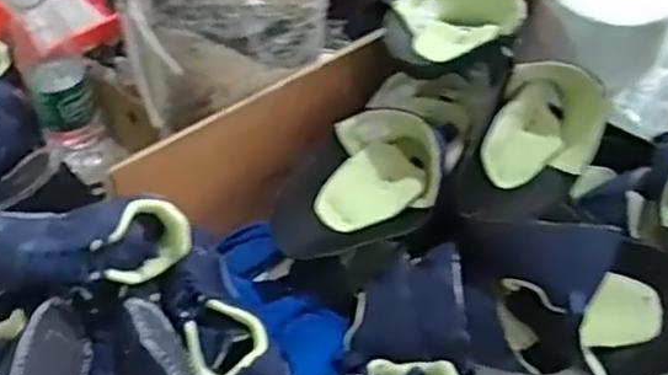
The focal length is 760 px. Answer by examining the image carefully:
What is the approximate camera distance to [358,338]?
26.13 inches

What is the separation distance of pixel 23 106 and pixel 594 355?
2.087 ft

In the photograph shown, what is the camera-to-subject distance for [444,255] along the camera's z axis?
687mm

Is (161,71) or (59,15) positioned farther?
(59,15)

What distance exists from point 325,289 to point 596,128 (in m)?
0.296

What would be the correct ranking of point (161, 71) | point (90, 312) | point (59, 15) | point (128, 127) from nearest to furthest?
point (90, 312) → point (161, 71) → point (128, 127) → point (59, 15)

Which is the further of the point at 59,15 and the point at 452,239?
the point at 59,15

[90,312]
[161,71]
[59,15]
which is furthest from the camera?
[59,15]

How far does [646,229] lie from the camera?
2.661 ft

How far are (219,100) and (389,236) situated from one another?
0.212 m

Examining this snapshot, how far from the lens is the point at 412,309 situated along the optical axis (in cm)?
64.3

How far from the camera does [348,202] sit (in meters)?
0.737

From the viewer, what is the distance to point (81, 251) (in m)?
0.599

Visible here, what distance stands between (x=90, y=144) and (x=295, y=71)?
0.967 ft

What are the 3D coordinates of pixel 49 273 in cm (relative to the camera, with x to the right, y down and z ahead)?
(-23.2, 7.0, 60.0)

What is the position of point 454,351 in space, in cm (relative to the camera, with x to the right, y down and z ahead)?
(10.0, 13.8, 63.8)

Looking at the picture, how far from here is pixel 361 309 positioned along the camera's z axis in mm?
675

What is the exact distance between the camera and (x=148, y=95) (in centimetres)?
70.4

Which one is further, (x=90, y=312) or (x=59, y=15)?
(x=59, y=15)

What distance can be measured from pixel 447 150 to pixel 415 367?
0.778ft

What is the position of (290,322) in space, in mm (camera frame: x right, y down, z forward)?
(-40, 124, 687)

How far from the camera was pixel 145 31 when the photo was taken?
647mm

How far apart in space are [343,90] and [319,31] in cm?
7.0
